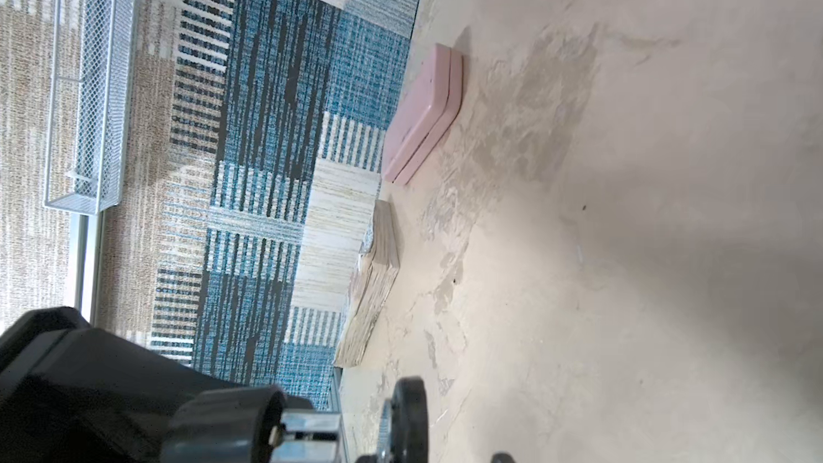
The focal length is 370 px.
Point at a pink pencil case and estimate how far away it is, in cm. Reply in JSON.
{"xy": [428, 109], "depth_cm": 33.7}
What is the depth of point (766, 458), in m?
0.105
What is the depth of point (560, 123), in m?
0.209
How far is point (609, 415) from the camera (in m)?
0.153
